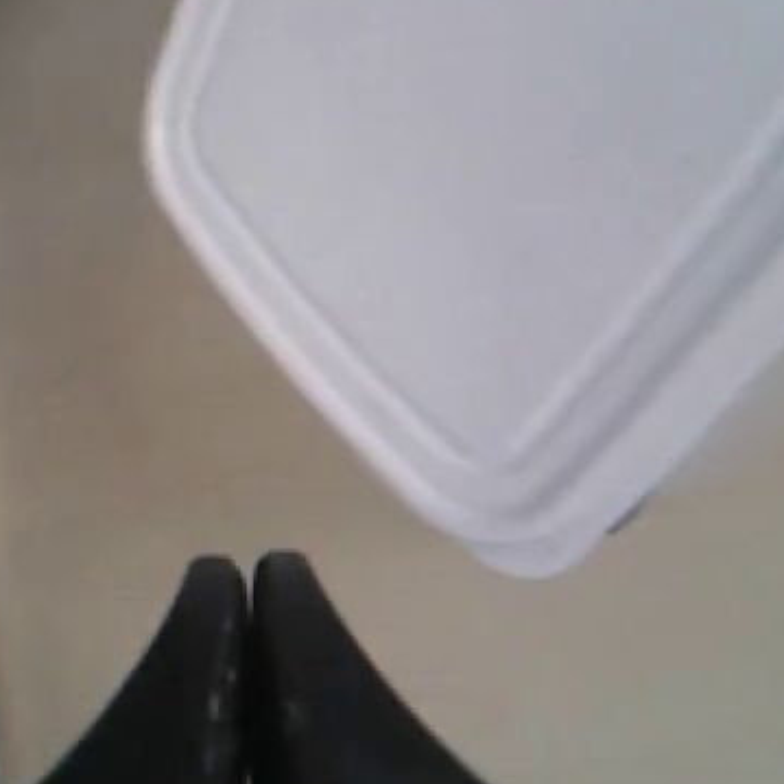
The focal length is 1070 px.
What is the Euclidean distance from the gripper fingertips to the container at <538, 153>?
A) 0.050 m B) 0.088 m
B) 0.088 m
